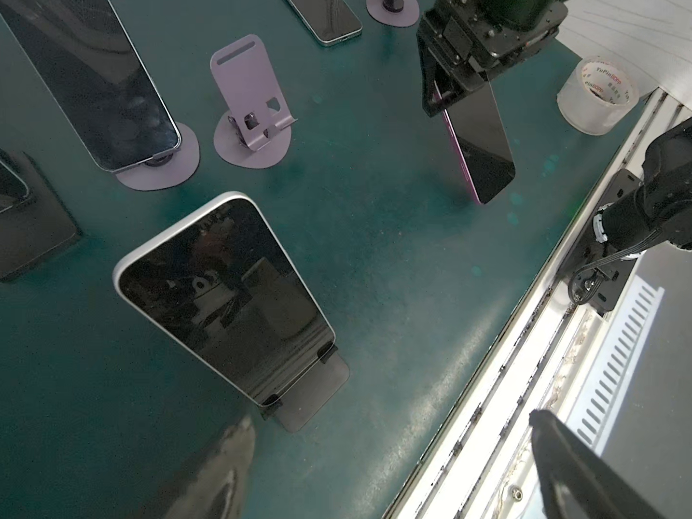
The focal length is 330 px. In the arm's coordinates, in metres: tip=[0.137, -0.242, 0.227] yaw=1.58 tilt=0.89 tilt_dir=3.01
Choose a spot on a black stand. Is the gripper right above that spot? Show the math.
Black stand: pixel (320, 400)
Going straight down, the gripper lands at: (346, 410)
Error right in the image ≈ -0.024 m
Error up in the image ≈ 0.008 m
Image right, in the arm's axes = (cos(yaw), sin(yaw)) = (cos(1.58), sin(1.58)) = (-0.009, 1.000)
Image up, in the arm's axes = (-sin(yaw), cos(yaw)) = (-1.000, -0.009)
Move = error right × image right + error up × image up = -0.024 × (-0.009, 1.000) + 0.008 × (-1.000, -0.009) = (-0.008, -0.024) m
New position = tip + move = (0.137, -0.242) + (-0.008, -0.024) = (0.129, -0.266) m
Distance to move = √((-0.008)² + (-0.024)²) = 0.025 m
Lined up (within 0.02 m)? 0.025 ≥ 0.02, so no
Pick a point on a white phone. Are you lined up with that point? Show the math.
White phone: pixel (229, 300)
Going straight down, the gripper lands at: (346, 410)
Error right in the image ≈ -0.075 m
Error up in the image ≈ 0.058 m
Image right, in the arm's axes = (cos(yaw), sin(yaw)) = (cos(1.58), sin(1.58)) = (-0.009, 1.000)
Image up, in the arm's axes = (-sin(yaw), cos(yaw)) = (-1.000, -0.009)
Move = error right × image right + error up × image up = -0.075 × (-0.009, 1.000) + 0.058 × (-1.000, -0.009) = (-0.057, -0.076) m
New position = tip + move = (0.137, -0.242) + (-0.057, -0.076) = (0.080, -0.318) m
Distance to move = √((-0.057)² + (-0.076)²) = 0.095 m
Lined up (within 0.02 m)? 0.095 ≥ 0.02, so no
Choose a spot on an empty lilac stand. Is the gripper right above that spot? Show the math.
Empty lilac stand: pixel (252, 109)
Going straight down, the gripper lands at: (346, 410)
Error right in the image ≈ -0.107 m
Error up in the image ≈ 0.253 m
Image right, in the arm's axes = (cos(yaw), sin(yaw)) = (cos(1.58), sin(1.58)) = (-0.009, 1.000)
Image up, in the arm's axes = (-sin(yaw), cos(yaw)) = (-1.000, -0.009)
Move = error right × image right + error up × image up = -0.107 × (-0.009, 1.000) + 0.253 × (-1.000, -0.009) = (-0.252, -0.109) m
New position = tip + move = (0.137, -0.242) + (-0.252, -0.109) = (-0.115, -0.351) m
Distance to move = √((-0.252)² + (-0.109)²) = 0.275 m
Lined up (within 0.02 m)? 0.275 ≥ 0.02, so no
